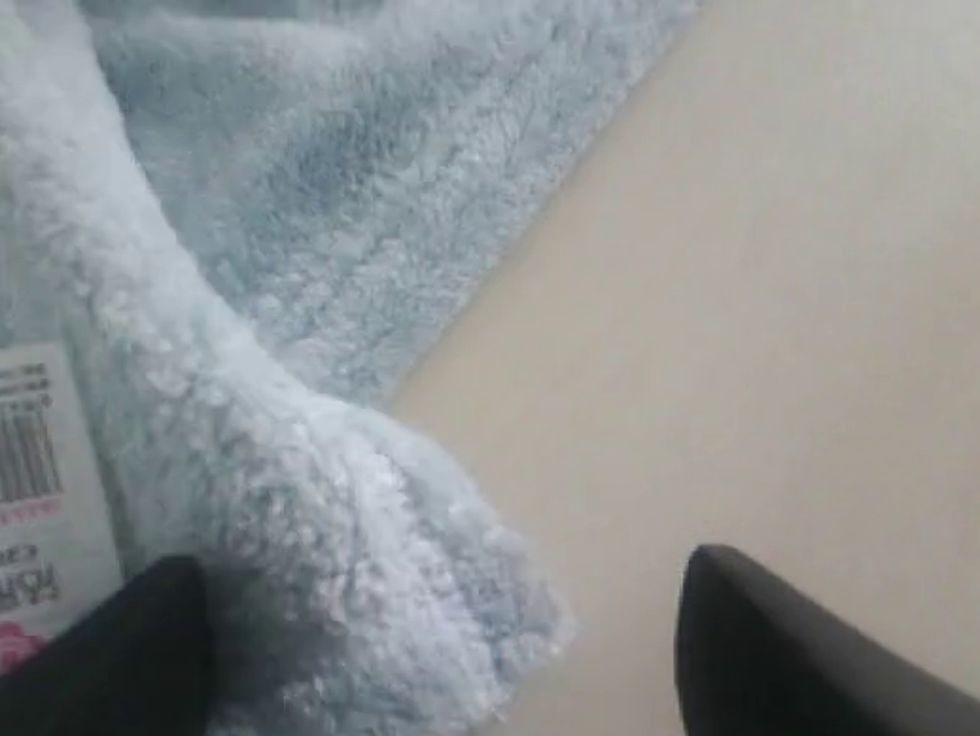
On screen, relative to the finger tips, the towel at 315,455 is higher.
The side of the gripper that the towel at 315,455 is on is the left.
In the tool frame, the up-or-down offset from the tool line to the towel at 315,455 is 1.0 inches up.
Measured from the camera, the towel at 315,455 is 4.6 inches away.
